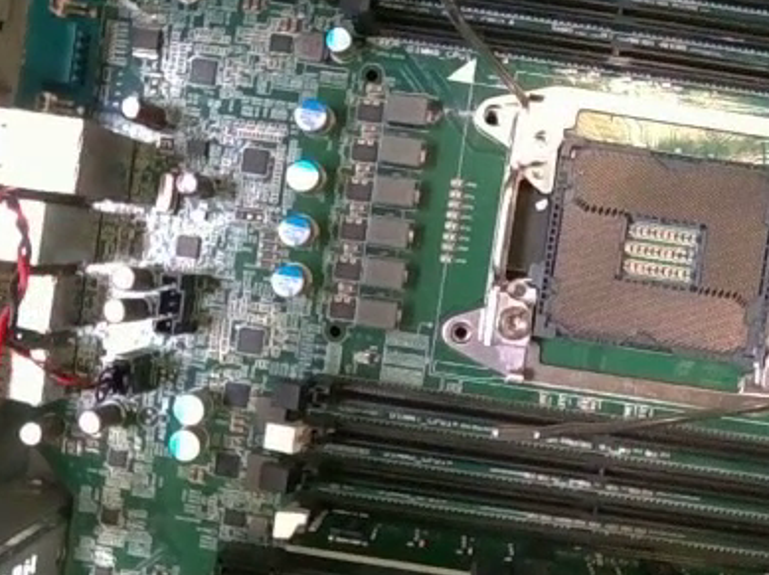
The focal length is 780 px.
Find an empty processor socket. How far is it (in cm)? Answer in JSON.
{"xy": [661, 249], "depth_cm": 20.1}
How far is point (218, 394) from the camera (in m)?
0.205
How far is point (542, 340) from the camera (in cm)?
20.3
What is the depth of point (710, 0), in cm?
19.7
